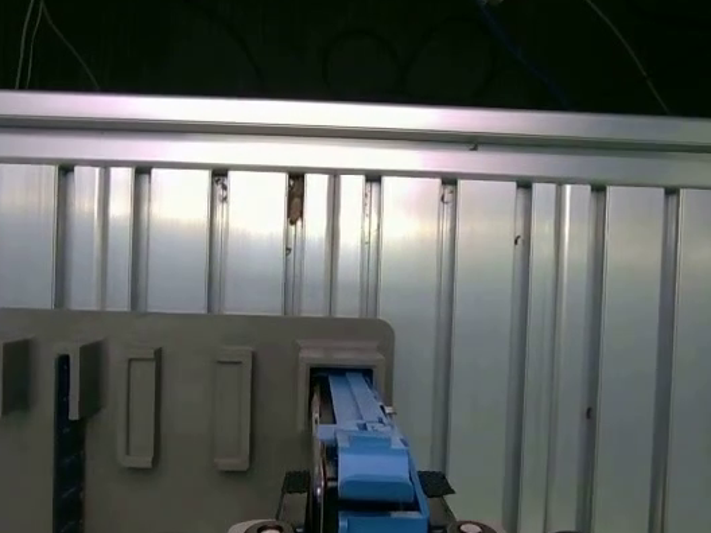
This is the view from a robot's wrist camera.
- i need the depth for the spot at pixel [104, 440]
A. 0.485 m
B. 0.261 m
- B. 0.261 m
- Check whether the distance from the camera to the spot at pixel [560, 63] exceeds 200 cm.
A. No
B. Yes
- A. No
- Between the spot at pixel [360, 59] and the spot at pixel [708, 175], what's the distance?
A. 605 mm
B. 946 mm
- B. 946 mm
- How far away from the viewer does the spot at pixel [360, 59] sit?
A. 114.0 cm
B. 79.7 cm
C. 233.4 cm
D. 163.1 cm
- A. 114.0 cm
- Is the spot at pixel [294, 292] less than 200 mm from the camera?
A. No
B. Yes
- A. No
